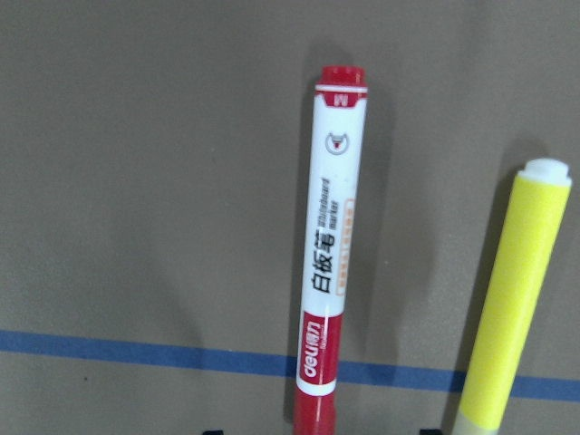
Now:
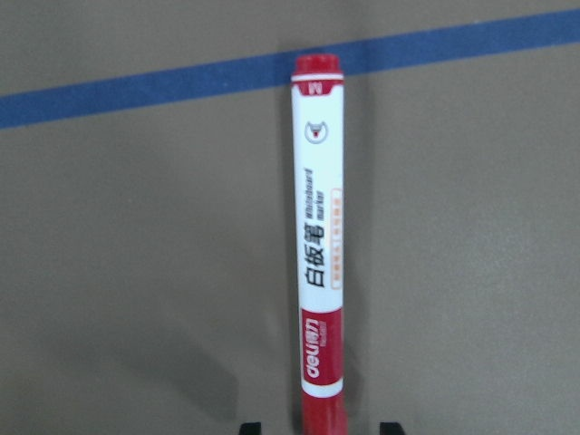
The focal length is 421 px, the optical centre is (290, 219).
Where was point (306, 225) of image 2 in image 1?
moved
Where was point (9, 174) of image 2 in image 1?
out of view
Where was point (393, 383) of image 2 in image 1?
out of view
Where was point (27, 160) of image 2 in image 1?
out of view
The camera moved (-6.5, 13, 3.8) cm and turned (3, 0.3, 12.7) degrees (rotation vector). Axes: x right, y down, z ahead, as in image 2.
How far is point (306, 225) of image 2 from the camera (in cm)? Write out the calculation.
Same point in image 1: it moved, so can't triangulate
Depth ≈ 12.9 cm
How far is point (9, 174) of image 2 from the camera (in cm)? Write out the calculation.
Same point in image 1: out of view, so can't triangulate
Depth ≈ 13.7 cm
